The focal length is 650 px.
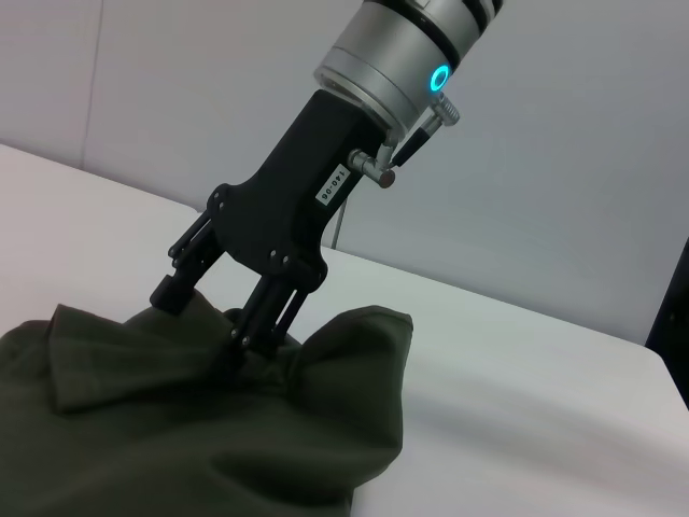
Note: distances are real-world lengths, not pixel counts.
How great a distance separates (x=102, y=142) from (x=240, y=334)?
0.630 m

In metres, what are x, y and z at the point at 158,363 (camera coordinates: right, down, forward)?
(-0.112, 0.063, 0.414)

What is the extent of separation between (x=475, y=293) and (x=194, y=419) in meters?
0.497

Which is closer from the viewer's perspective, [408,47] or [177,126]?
[408,47]

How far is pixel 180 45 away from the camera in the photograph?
0.850m

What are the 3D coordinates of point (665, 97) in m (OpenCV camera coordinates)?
(0.356, -0.180, 0.718)

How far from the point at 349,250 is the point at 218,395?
450mm

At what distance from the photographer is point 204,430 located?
37.9 cm

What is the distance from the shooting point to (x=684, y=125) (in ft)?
2.366

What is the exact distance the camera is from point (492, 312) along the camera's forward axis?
0.750 metres

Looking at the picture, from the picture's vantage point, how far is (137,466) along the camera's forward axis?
328 mm

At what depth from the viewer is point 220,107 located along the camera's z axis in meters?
0.854

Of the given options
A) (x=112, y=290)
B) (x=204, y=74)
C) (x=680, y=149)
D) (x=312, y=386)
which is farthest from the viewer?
(x=204, y=74)

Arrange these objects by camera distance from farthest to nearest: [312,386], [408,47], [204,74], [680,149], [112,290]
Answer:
[204,74]
[680,149]
[112,290]
[312,386]
[408,47]

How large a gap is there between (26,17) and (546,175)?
0.715 metres

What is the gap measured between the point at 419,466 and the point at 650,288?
484 mm

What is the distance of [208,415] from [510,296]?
1.660 ft

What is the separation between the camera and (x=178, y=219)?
81.8cm

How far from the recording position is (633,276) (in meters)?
0.770

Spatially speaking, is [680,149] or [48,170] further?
[48,170]

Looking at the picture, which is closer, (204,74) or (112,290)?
(112,290)

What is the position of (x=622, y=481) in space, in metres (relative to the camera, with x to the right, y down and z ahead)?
(0.198, 0.152, 0.460)

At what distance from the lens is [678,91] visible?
2.342ft
